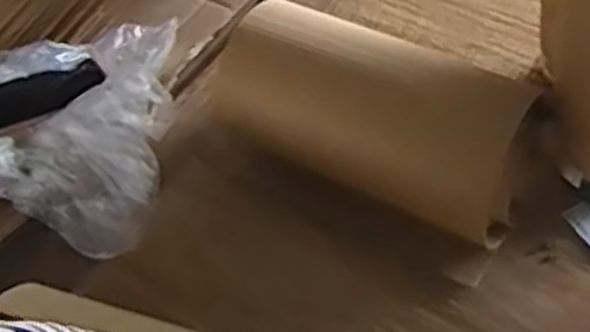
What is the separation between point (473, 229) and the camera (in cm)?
87.4

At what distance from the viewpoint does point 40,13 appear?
1.087 m

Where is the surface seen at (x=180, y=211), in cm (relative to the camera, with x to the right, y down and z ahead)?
(-13.2, 5.3, 104.1)

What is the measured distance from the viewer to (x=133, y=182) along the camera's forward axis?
1.036 metres

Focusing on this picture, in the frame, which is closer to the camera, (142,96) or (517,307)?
(517,307)

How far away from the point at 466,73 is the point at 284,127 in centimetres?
22.0

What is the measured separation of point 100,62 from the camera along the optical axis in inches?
43.65

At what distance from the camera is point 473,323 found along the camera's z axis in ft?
2.945

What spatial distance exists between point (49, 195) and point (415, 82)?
437 mm

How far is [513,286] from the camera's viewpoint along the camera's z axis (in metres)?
0.918

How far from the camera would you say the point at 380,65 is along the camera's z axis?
3.048 feet

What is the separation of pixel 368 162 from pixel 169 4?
1.187ft

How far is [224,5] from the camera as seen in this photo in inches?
45.34

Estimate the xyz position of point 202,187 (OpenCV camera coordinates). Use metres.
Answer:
(-0.108, 0.024, 1.045)

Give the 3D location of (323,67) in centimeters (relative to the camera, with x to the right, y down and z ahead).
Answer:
(3.1, -10.8, 95.0)

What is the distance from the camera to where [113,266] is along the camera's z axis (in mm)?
1037

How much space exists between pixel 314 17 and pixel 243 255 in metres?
0.278

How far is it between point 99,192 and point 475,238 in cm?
43.4

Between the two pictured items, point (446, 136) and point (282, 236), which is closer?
point (446, 136)

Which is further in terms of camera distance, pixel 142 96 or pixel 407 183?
pixel 142 96

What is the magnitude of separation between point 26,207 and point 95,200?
7.7 cm
